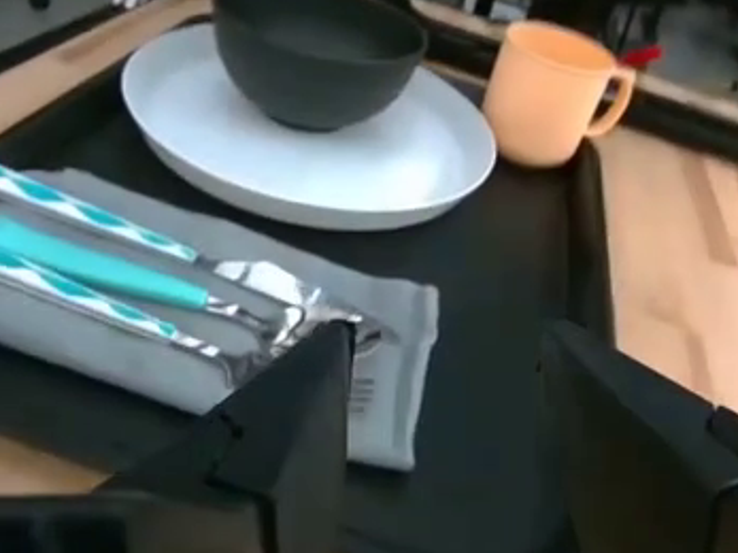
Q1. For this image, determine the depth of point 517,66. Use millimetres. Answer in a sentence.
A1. Point 517,66 sits 490 mm from the camera.

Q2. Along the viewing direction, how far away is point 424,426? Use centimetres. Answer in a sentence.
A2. Point 424,426 is at a depth of 31.9 cm.

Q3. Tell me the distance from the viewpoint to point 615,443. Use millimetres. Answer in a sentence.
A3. From where the picture was taken, point 615,443 is about 79 mm away.

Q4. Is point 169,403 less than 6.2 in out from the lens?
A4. no

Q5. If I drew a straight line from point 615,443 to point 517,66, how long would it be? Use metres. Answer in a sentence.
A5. A straight line from point 615,443 to point 517,66 would be 0.453 m long.

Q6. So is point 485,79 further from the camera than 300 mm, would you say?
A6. yes

